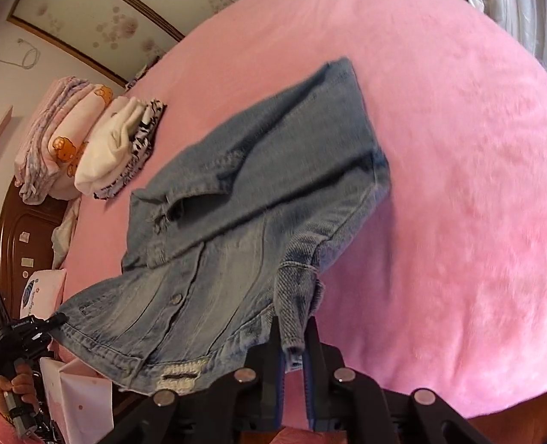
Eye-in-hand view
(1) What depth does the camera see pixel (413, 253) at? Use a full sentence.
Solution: The camera sees pixel (413, 253) at a depth of 22cm.
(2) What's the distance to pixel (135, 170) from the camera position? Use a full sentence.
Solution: The distance between the camera and pixel (135, 170) comes out to 70cm.
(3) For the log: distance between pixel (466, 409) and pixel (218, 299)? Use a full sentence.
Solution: From pixel (466, 409) to pixel (218, 299) it is 31cm.
